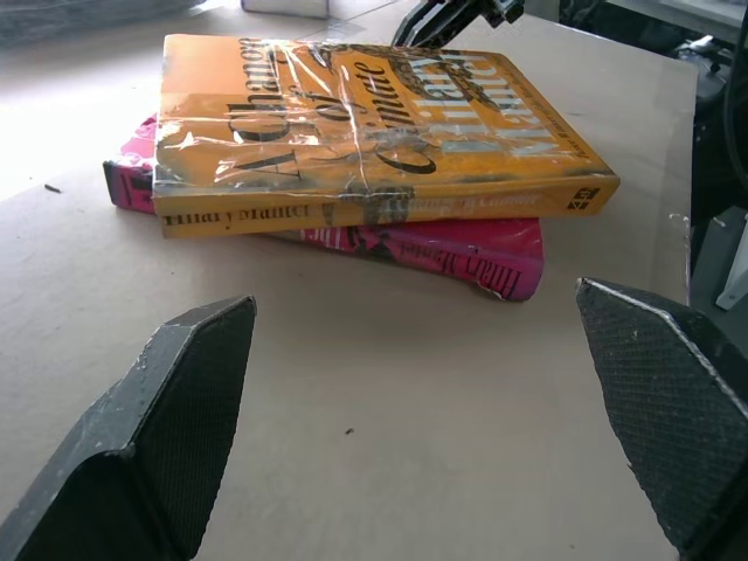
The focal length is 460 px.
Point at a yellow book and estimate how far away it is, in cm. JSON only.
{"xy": [286, 134], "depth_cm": 21.3}
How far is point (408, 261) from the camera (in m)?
0.216
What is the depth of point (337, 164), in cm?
20.1
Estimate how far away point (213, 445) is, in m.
0.077
